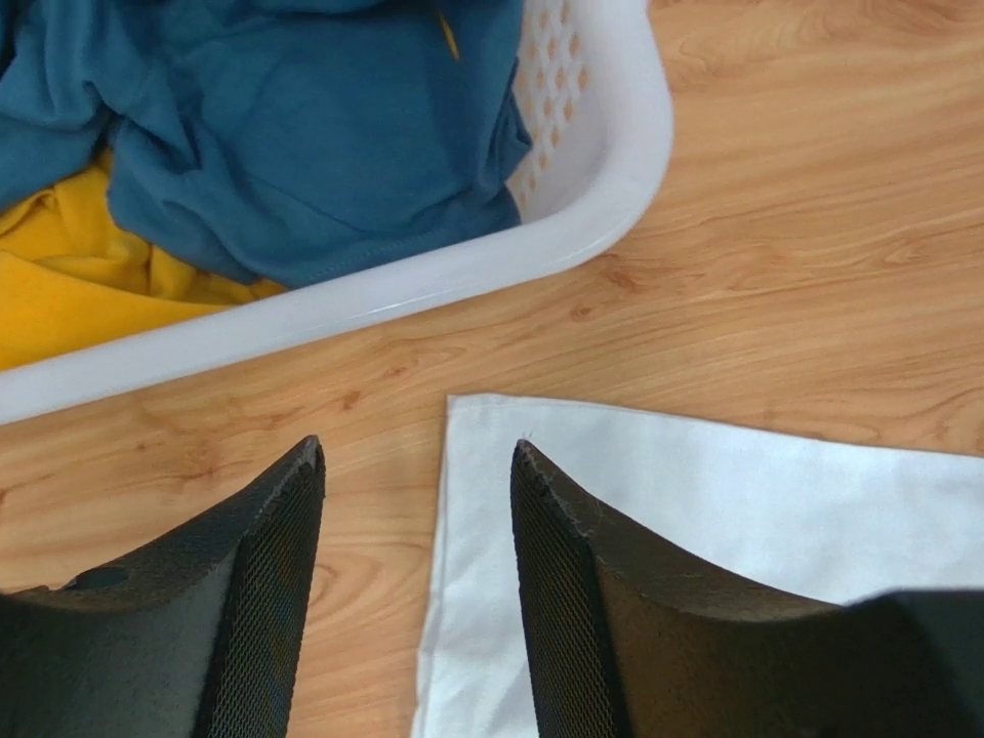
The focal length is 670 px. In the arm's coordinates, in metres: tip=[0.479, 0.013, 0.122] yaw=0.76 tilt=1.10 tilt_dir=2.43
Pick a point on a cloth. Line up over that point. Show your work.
Cloth: at (839, 521)
Spot straight below the gripper: (468, 487)
Error right in the image ≈ 0.129 m
Error up in the image ≈ -0.011 m
Image right, in the arm's axes = (cos(yaw), sin(yaw)) = (cos(0.76), sin(0.76)) = (0.725, 0.689)
Image up, in the arm's axes = (-sin(yaw), cos(yaw)) = (-0.689, 0.725)
Move = error right × image right + error up × image up = 0.129 × (0.725, 0.689) + (-0.011) × (-0.689, 0.725) = (0.101, 0.081) m
New position = tip + move = (0.479, 0.013) + (0.101, 0.081) = (0.580, 0.094) m
Distance to move = √(0.101² + 0.081²) = 0.129 m
Lined up already (within 0.02 m)? 0.129 ≥ 0.02, so no
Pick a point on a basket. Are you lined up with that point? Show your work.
Basket: at (588, 83)
Spot straight below the gripper: (468, 487)
Error right in the image ≈ 0.043 m
Error up in the image ≈ 0.099 m
Image right, in the arm's axes = (cos(yaw), sin(yaw)) = (cos(0.76), sin(0.76)) = (0.725, 0.689)
Image up, in the arm's axes = (-sin(yaw), cos(yaw)) = (-0.689, 0.725)
Move = error right × image right + error up × image up = 0.043 × (0.725, 0.689) + 0.099 × (-0.689, 0.725) = (-0.037, 0.101) m
New position = tip + move = (0.479, 0.013) + (-0.037, 0.101) = (0.442, 0.114) m
Distance to move = √((-0.037)² + 0.101²) = 0.108 m
Lined up (within 0.02 m)? 0.108 ≥ 0.02, so no
